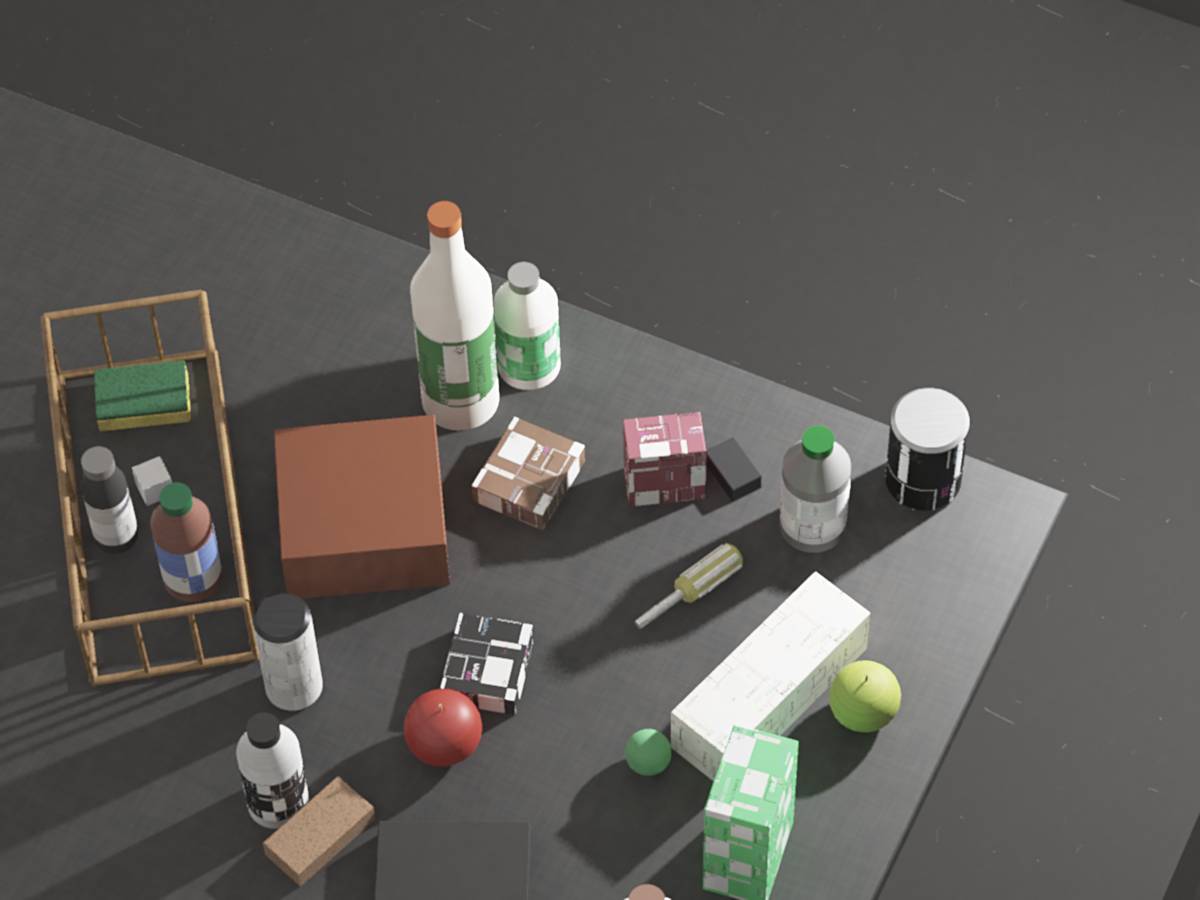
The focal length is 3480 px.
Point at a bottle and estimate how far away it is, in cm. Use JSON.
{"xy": [814, 492], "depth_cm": 325.6}
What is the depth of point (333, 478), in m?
3.31
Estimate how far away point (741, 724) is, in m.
3.16
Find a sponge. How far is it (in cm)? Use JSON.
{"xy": [141, 395], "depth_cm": 342.6}
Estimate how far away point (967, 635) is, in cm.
329.0
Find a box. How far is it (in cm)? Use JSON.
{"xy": [361, 507], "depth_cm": 329.2}
